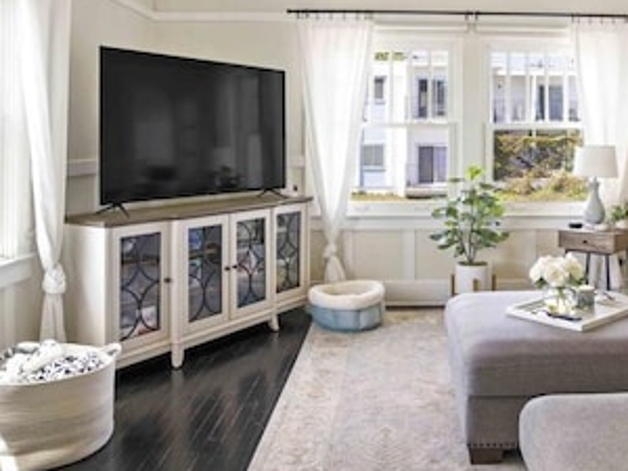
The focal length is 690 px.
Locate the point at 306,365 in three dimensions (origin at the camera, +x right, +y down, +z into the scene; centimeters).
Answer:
(-2, 73, 401)

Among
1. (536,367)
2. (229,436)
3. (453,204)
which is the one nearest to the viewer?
(536,367)

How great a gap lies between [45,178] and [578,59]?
3684mm

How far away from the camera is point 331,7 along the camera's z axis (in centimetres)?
516

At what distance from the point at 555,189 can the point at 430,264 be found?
1169 millimetres

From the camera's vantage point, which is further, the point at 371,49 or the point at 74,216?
the point at 371,49

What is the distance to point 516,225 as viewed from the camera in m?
5.21

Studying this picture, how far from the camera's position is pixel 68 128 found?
13.4 feet

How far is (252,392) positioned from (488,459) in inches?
55.0

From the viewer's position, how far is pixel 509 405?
264 centimetres

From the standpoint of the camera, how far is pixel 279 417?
10.8 feet

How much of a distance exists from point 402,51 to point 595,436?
3.98 m

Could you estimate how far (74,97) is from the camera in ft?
13.6

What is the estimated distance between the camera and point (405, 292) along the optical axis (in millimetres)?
5349

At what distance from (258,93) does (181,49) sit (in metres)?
0.82

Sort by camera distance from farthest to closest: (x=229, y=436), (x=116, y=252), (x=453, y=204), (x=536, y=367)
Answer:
(x=453, y=204) → (x=116, y=252) → (x=229, y=436) → (x=536, y=367)

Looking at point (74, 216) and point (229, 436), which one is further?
point (74, 216)

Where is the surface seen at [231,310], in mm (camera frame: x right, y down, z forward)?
(-483, 459, 4445)

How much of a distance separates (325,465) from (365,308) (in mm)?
1989

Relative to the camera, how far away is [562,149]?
521 cm

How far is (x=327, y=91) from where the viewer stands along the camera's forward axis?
16.9 ft

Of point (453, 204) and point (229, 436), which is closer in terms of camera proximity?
point (229, 436)

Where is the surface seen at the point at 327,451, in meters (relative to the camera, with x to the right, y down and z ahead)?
(0.07, 0.87, 2.88)
